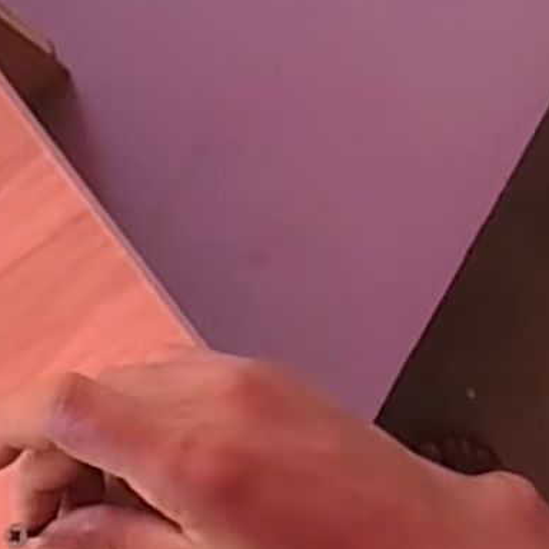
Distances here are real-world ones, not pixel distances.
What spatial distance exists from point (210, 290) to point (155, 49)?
138 millimetres

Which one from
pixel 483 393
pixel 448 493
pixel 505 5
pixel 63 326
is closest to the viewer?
pixel 448 493

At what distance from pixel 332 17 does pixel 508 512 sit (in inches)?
12.84

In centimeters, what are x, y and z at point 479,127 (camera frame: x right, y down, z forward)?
(10.6, -7.5, 54.2)

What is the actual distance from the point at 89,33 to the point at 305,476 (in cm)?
36.1

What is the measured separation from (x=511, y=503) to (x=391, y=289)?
0.228 metres

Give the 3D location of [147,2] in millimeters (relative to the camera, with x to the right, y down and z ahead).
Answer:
(-69, -150, 588)

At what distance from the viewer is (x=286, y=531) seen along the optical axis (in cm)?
29.5

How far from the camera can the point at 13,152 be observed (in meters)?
0.382

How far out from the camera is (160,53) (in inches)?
22.99

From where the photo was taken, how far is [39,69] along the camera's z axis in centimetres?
55.0

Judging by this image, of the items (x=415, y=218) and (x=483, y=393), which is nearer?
(x=415, y=218)

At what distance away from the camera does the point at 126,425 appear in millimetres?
289

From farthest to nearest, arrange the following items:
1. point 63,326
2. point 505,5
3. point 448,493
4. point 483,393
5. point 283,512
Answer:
point 483,393 → point 505,5 → point 63,326 → point 448,493 → point 283,512

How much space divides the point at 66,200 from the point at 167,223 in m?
0.194

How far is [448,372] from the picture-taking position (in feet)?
4.373

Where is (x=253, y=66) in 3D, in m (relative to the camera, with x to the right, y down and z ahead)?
(-0.011, -0.113, 0.576)

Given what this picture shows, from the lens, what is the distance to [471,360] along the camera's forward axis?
1334 millimetres

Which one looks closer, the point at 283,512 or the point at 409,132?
the point at 283,512

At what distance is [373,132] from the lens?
55.8 centimetres

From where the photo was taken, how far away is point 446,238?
540mm

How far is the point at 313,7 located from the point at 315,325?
171mm

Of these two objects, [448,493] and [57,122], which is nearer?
[448,493]
